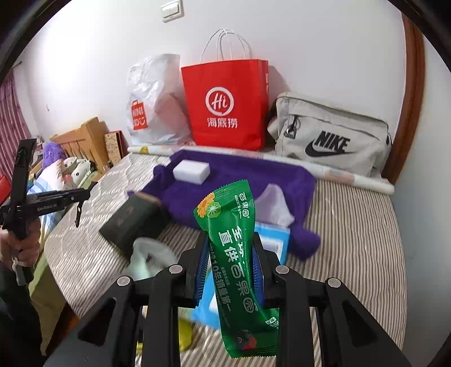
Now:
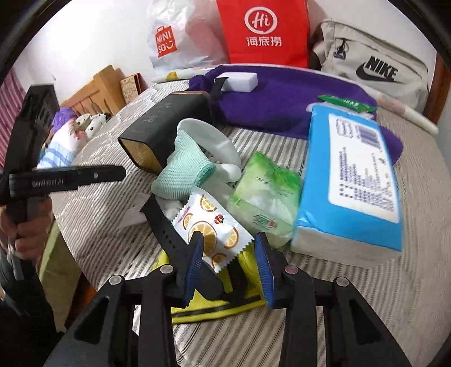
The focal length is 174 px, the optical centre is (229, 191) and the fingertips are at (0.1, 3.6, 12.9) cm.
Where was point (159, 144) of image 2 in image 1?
[125, 244]
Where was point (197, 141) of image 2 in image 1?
[146, 253]
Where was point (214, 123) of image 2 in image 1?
[167, 221]
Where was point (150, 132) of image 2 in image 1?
[118, 235]
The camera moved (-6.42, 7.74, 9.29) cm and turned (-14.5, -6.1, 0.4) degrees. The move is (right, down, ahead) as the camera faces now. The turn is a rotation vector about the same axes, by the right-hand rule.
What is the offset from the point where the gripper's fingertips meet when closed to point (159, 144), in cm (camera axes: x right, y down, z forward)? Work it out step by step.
Match in image 1: (125, 244)
Lens distortion: too large to triangulate
Estimated depth ≈ 17.4 cm
Right of the camera ≈ -7.5 cm
Down from the camera ≈ -5.1 cm
From the fingertips = (right, down, depth) - fingertips = (-7.5, -5.1, 17.4) - (0.1, 3.6, 12.9) = (-7.6, -8.7, 4.5) cm
Between the fingers? no
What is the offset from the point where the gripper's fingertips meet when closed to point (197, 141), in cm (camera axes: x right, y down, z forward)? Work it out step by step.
Match in image 1: (146, 253)
Lens distortion: too large to triangulate
Estimated depth ≈ 15.5 cm
Right of the camera ≈ -2.9 cm
Down from the camera ≈ -4.7 cm
From the fingertips = (right, down, depth) - fingertips = (-2.9, -4.7, 15.5) - (0.1, 3.6, 12.9) = (-3.0, -8.3, 2.6) cm
Between the fingers? no
